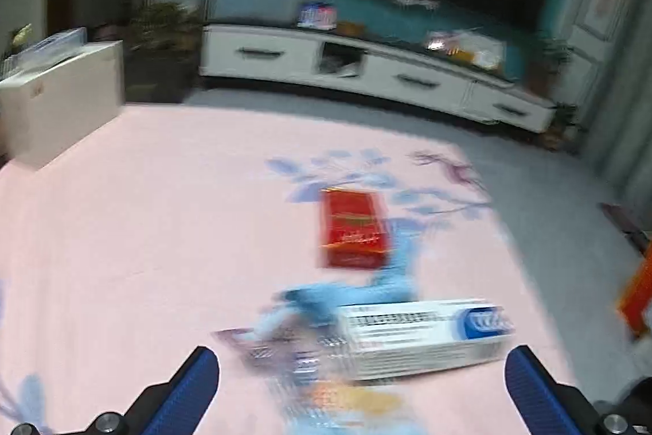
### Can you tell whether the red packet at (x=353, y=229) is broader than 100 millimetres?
No.

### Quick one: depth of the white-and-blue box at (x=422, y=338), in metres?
About 0.222 metres.

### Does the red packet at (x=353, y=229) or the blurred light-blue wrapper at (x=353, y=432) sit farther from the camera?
The red packet.

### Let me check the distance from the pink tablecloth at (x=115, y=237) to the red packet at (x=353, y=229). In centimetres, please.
About 21.3 centimetres.

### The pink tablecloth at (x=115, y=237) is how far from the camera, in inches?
About 10.0 inches.

